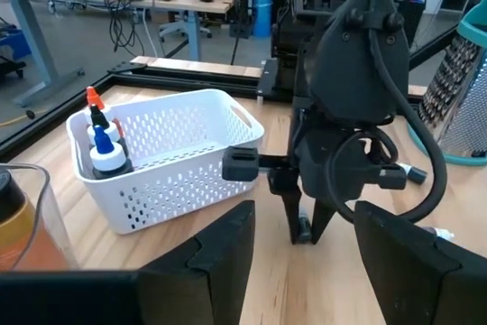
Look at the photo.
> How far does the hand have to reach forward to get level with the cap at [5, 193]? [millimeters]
84 millimeters
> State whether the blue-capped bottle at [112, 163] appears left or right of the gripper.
Left
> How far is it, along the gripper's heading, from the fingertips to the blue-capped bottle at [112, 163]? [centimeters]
15.1 centimeters
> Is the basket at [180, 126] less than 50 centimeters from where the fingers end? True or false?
True
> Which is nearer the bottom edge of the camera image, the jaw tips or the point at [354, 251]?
The point at [354, 251]
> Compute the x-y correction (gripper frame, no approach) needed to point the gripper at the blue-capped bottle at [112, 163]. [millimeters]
Left: 163 millimeters; down: 34 millimeters
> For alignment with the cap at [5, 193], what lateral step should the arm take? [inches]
Left: 7.9 inches
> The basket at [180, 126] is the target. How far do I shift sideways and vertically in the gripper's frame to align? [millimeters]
Left: 155 millimeters; down: 37 millimeters
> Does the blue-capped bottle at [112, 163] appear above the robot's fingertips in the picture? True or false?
True
